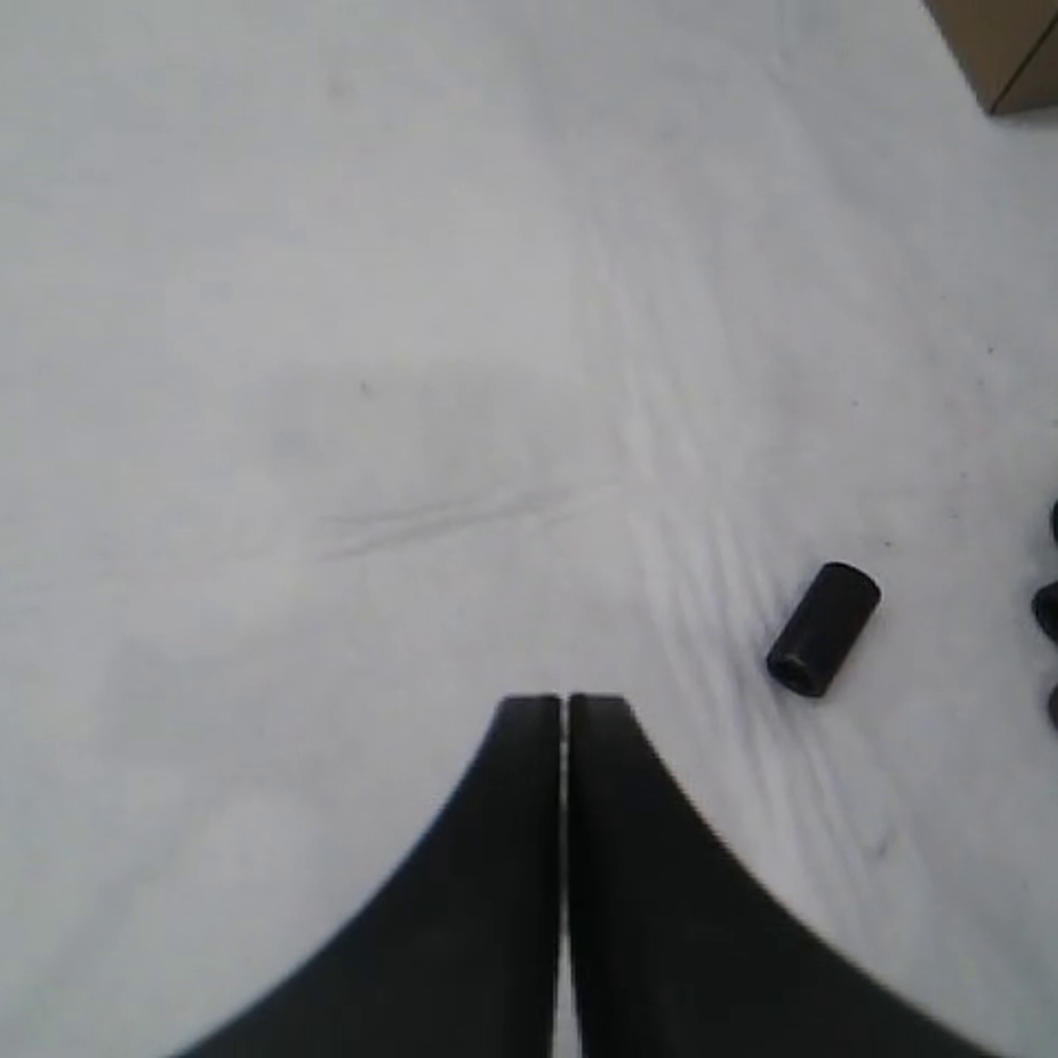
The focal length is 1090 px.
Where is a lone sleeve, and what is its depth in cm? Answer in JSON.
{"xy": [823, 631], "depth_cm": 28.5}
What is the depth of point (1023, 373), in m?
0.343
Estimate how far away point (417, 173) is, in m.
0.345
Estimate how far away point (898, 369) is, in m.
0.338
